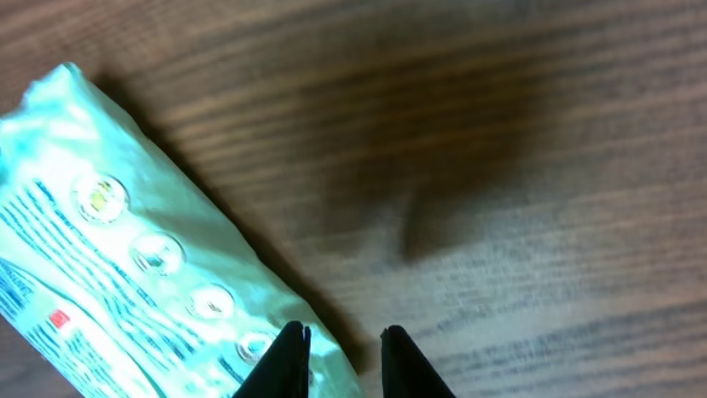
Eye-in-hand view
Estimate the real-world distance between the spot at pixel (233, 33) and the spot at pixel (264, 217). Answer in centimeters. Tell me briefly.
Approximately 4.9 centimetres.
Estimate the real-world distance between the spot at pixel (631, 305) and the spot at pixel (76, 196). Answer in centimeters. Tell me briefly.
Approximately 14.4 centimetres.
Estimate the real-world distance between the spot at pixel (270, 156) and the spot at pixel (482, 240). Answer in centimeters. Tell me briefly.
Approximately 6.1 centimetres.
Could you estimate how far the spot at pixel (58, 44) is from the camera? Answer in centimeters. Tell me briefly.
Somewhere near 10.5 centimetres.
